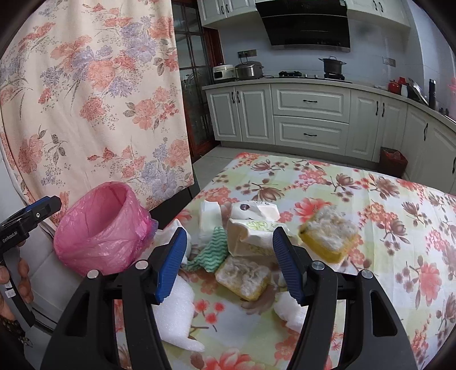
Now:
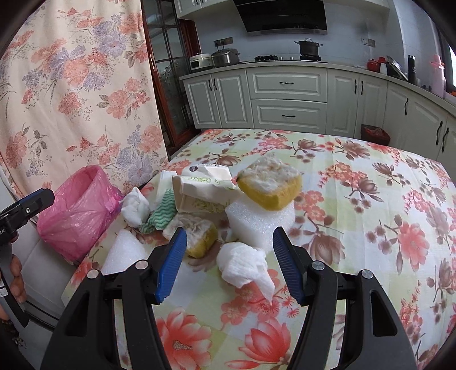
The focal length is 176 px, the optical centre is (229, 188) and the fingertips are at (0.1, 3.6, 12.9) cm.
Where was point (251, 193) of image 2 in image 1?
[315, 247]
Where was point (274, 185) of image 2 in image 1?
[339, 243]
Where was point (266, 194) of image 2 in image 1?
[332, 252]
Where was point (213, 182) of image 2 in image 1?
[271, 228]
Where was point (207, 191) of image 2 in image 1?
[268, 241]
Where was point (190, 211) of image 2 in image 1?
[244, 255]
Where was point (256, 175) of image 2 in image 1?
[320, 229]
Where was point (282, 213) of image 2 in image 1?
[338, 264]
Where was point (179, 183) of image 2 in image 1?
[244, 233]
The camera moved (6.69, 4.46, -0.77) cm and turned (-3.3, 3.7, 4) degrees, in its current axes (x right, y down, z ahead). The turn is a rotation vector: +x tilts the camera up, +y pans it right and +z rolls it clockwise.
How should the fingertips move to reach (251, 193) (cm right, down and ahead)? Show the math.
Same point in image 1: (315, 247)
Lens distortion: too large to triangulate
Depth by eye ≈ 19.5 cm
Right of the camera = (x − centre x) × depth / focal length = (251 − 229) × 19.5 / 176 = 2.4 cm
Down from the camera = (y − centre y) × depth / focal length = (193 − 188) × 19.5 / 176 = 0.6 cm
From the fingertips = (right, down, depth) − fingertips = (2.4, 0.6, 19.5) − (0.1, 3.6, 12.9) = (2.3, -3.0, 6.6) cm
Would closing now pinch that exact spot? no
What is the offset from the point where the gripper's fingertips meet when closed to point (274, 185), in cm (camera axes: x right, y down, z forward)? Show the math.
Same point in image 1: (339, 243)
Lens distortion: too large to triangulate
Depth by eye ≈ 17.6 cm
Right of the camera = (x − centre x) × depth / focal length = (274 − 229) × 17.6 / 176 = 4.5 cm
Down from the camera = (y − centre y) × depth / focal length = (185 − 188) × 17.6 / 176 = -0.3 cm
From the fingertips = (right, down, depth) − fingertips = (4.5, -0.3, 17.6) − (0.1, 3.6, 12.9) = (4.4, -3.9, 4.7) cm
Would closing now pinch that exact spot? no
